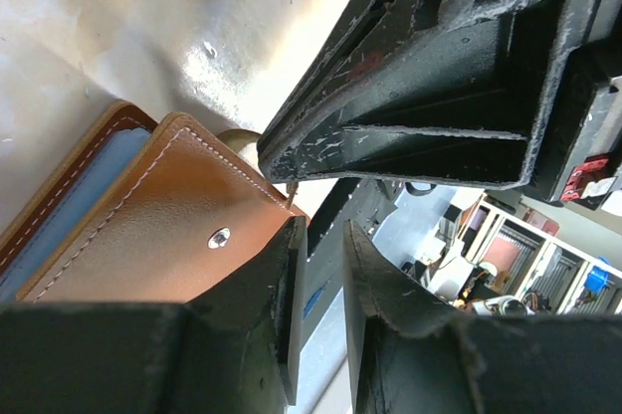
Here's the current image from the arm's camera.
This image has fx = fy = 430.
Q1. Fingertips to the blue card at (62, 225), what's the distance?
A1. 0.078 m away.

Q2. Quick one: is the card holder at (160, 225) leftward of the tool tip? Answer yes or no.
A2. Yes.

